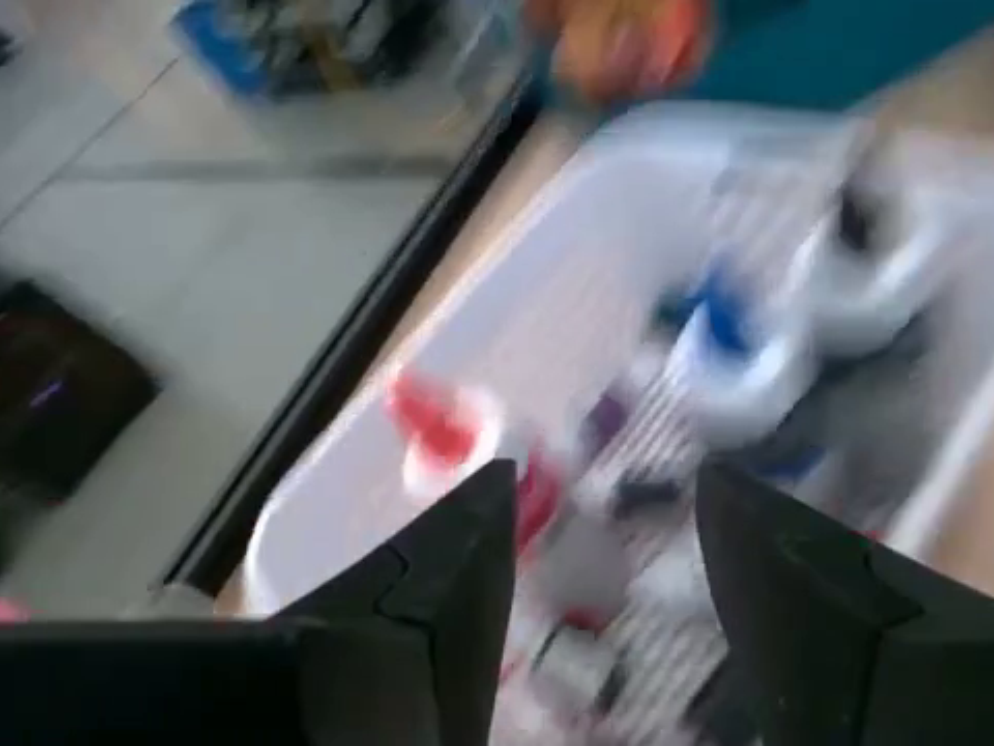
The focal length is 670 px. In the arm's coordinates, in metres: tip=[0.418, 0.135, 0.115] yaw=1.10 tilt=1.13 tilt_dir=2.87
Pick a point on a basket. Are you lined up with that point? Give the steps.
Basket: pixel (502, 353)
Going straight down, the gripper lands at: (749, 702)
Error right in the image ~ -0.054 m
Error up in the image ~ 0.105 m
Image right, in the arm's axes = (cos(yaw), sin(yaw)) = (cos(1.10), sin(1.10)) = (0.454, 0.891)
Image up, in the arm's axes = (-sin(yaw), cos(yaw)) = (-0.891, 0.454)
Move = error right * image right + error up * image up = -0.054 * (0.454, 0.891) + 0.105 * (-0.891, 0.454) = (-0.118, 0.000) m
New position = tip + move = (0.418, 0.135) + (-0.118, 0.000) = (0.300, 0.135) m
Length of the move = sqrt((-0.118)**2 + 0.000**2) = 0.118 m
Lined up (within 0.02 m)? 0.118 >= 0.02, so no
